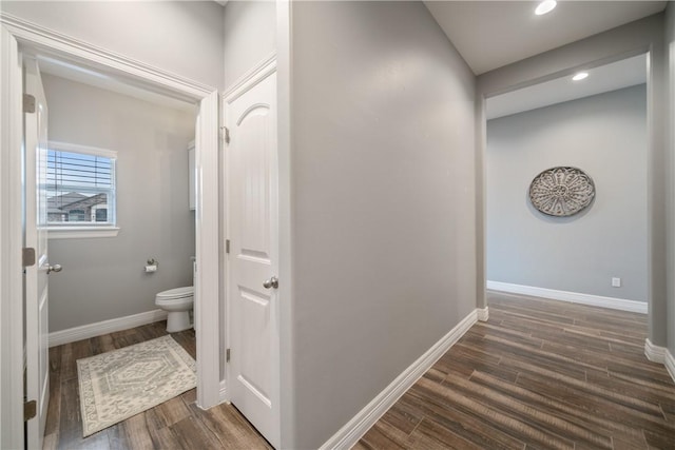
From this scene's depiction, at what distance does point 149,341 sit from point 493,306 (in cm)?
415

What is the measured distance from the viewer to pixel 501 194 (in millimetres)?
4355

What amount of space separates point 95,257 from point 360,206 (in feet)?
10.2

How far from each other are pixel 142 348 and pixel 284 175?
256 cm

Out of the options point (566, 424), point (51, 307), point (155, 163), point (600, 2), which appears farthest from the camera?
point (155, 163)

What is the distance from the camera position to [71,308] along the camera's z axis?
2686 millimetres

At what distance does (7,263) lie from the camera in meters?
1.16

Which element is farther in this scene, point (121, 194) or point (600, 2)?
point (121, 194)

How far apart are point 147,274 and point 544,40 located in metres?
4.90

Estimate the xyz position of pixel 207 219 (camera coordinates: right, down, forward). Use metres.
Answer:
(-0.85, -0.03, 1.71)

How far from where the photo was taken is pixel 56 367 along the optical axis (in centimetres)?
218

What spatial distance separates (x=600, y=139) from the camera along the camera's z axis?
3527 mm

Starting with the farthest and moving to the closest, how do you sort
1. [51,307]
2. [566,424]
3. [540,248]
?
[540,248]
[51,307]
[566,424]

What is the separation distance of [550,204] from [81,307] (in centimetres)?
606

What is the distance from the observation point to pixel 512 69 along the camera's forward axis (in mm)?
2818

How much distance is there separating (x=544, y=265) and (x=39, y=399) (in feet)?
17.7

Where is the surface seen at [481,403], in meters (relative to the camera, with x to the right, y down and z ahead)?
(0.95, 1.17, 1.72)

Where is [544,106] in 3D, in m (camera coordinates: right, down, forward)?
(3.09, -1.76, 3.90)

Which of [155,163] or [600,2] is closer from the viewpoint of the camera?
[600,2]

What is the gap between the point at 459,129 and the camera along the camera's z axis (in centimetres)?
262

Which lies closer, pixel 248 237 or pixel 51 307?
pixel 248 237

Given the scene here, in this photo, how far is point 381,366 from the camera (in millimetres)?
1629

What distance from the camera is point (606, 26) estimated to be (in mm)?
2287
